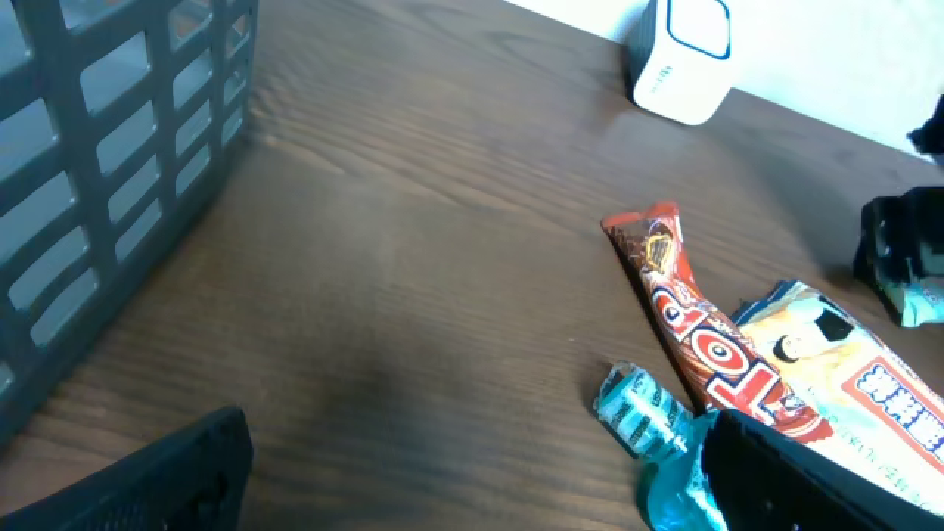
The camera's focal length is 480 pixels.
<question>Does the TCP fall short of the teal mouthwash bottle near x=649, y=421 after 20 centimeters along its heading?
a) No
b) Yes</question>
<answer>a)</answer>
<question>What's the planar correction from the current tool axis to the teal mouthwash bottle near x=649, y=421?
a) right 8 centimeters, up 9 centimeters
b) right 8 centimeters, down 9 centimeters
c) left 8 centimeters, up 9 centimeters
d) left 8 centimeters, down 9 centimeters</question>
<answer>b)</answer>
